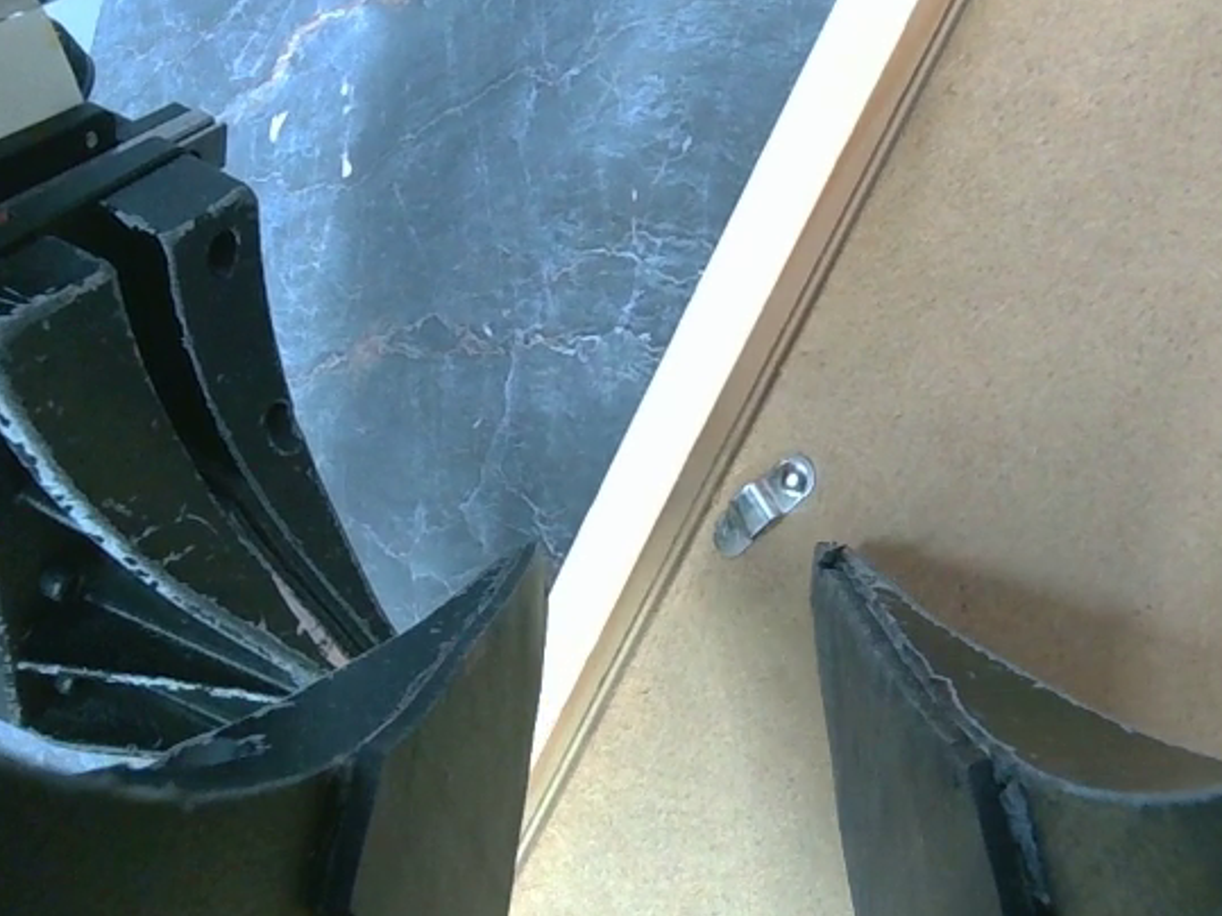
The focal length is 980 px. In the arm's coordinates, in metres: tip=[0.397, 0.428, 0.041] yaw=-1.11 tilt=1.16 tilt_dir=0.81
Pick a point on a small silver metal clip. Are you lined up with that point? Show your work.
Small silver metal clip: pixel (765, 504)
Going straight down, the gripper lands at: (784, 572)
Gap right in the image ≈ -0.003 m
Gap up in the image ≈ 0.012 m
Image right, in the arm's axes = (cos(yaw), sin(yaw)) = (cos(-1.11), sin(-1.11)) = (0.445, -0.896)
Image up, in the arm's axes = (-sin(yaw), cos(yaw)) = (0.896, 0.445)
Move = gap right * image right + gap up * image up = -0.003 * (0.445, -0.896) + 0.012 * (0.896, 0.445) = (0.009, 0.008) m
Target = tip + move = (0.397, 0.428) + (0.009, 0.008) = (0.406, 0.436) m
Distance to move = sqrt(0.009^2 + 0.008^2) = 0.012 m
Lined up (within 0.02 m)? 0.012 < 0.02, so yes
